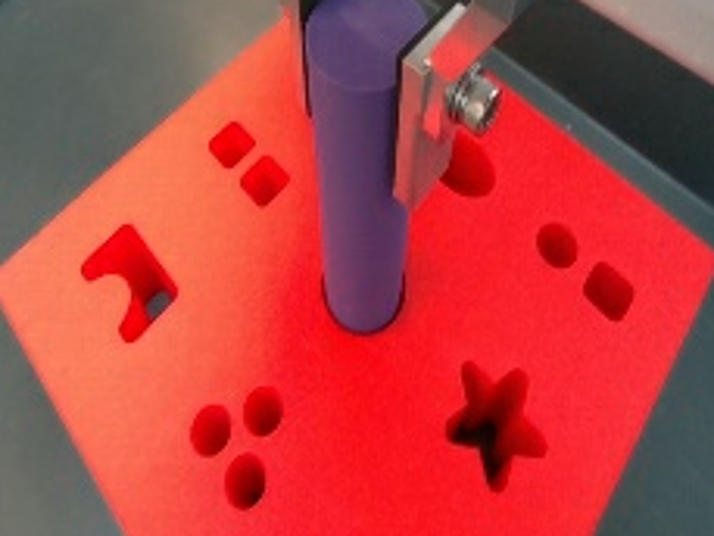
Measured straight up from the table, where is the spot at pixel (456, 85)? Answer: It's 153 millimetres up.
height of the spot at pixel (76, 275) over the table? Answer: Its height is 49 millimetres.
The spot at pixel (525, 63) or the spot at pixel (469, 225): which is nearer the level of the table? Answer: The spot at pixel (525, 63) is lower.
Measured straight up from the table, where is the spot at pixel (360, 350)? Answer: It's 49 millimetres up.
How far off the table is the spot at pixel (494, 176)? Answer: It's 45 millimetres up.
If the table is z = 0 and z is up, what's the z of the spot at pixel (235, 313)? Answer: Its height is 49 millimetres.
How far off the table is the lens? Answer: It's 233 millimetres up.
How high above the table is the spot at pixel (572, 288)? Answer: It's 48 millimetres up.
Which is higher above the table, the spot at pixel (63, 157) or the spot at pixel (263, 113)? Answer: The spot at pixel (263, 113) is higher.
